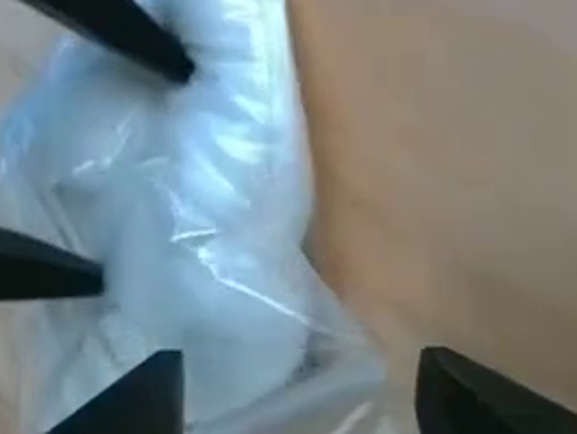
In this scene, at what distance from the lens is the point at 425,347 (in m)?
0.108

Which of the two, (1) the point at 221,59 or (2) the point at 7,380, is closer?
(1) the point at 221,59

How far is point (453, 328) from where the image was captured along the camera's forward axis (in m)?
0.109

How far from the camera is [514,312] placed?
10.3 centimetres

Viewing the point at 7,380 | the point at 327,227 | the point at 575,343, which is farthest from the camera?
the point at 7,380

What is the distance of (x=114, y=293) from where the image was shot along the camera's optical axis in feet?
0.453

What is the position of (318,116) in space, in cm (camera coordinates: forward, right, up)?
(12.1, 0.5, 1.7)

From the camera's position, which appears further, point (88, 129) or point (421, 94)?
point (88, 129)

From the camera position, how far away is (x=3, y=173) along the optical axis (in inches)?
5.94

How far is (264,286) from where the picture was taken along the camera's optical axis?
0.397ft

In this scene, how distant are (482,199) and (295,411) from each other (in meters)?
0.051

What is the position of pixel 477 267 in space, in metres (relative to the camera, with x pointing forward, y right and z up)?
(0.106, 0.028, -0.007)

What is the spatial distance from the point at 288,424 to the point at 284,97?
0.194ft

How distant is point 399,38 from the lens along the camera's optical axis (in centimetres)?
11.1

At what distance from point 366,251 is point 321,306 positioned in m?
0.012

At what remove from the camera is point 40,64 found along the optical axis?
170mm

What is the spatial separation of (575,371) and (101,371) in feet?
0.296

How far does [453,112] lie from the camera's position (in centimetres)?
10.7

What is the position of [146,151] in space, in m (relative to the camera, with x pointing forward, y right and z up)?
(0.133, -0.027, 0.012)

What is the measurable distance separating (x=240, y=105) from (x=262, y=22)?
1.4 cm

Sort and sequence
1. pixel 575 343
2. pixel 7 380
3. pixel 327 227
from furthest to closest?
pixel 7 380 → pixel 327 227 → pixel 575 343

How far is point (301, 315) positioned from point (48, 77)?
0.074 metres

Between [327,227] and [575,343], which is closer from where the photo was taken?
[575,343]
